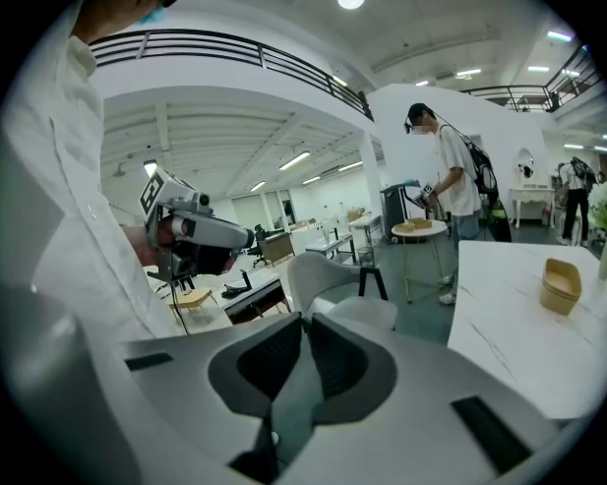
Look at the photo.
Camera distance of point (338, 291)? Tell me briefly.
About 1.68m from the camera.
In three-dimensional space, how far apart are point (254, 151) and point (338, 291)? Tell me briefly.
Looks like 3.37m.
Would you say point (333, 239) is behind point (228, 298), depth-wise, from the camera's view?
Yep.
How far into the scene is point (340, 146), counting from the camera? Tell me briefly.
Around 3.53m.
Which one is less deep in the scene, point (239, 144) or point (178, 194)? Tell me briefly.
Point (178, 194) is closer.
What distance separates point (254, 151) from the camera? Tell me briefly.
Roughly 3.03m.
dist point (228, 298) to point (239, 144)? Tell me briefly.
Around 2.81m.
So how far is point (340, 146) from point (178, 194)? Tell me briefly.
Estimated: 4.37m.
